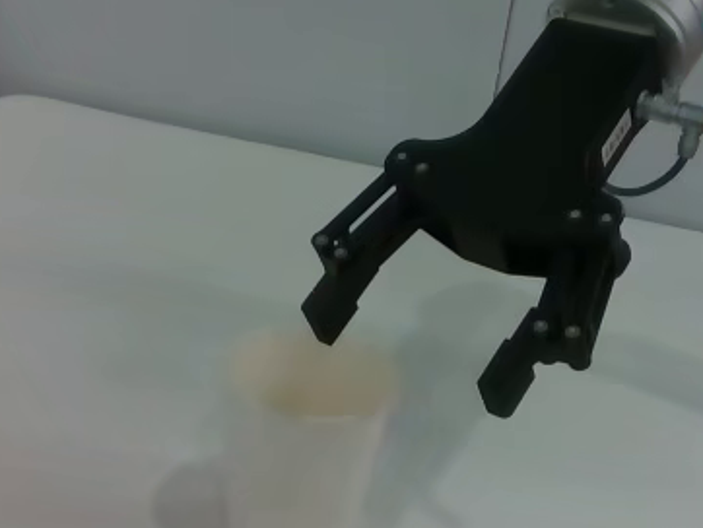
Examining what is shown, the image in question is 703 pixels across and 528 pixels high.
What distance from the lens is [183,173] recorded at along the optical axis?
83.0cm

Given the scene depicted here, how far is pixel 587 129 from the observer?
410mm

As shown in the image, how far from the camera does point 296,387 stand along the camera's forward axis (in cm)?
48.3

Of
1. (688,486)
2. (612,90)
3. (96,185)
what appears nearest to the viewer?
(612,90)

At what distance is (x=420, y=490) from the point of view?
21.15 inches

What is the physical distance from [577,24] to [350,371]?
16.1 centimetres

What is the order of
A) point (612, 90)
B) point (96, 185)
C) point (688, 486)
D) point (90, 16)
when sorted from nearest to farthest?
point (612, 90) < point (688, 486) < point (96, 185) < point (90, 16)

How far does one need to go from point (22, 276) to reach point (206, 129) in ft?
0.924

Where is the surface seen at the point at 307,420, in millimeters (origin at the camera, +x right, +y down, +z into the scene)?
(-16, 57, 429)

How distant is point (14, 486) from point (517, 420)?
24.9 centimetres

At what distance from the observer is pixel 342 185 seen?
85.3cm

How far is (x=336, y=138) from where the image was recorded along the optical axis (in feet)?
2.929

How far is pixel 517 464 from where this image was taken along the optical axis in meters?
0.566

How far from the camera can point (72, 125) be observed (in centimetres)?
88.3

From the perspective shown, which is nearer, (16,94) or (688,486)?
(688,486)

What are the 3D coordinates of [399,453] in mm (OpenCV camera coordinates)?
(23, 90, 560)

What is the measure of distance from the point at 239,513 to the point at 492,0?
0.469m

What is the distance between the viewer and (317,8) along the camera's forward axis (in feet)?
2.786

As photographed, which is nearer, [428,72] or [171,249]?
[171,249]

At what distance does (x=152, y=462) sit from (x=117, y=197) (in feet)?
0.961

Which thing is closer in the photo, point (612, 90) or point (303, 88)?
point (612, 90)

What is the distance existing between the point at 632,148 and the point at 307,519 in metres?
0.484

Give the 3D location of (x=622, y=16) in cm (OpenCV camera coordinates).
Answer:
(9.9, -9.1, 43.8)
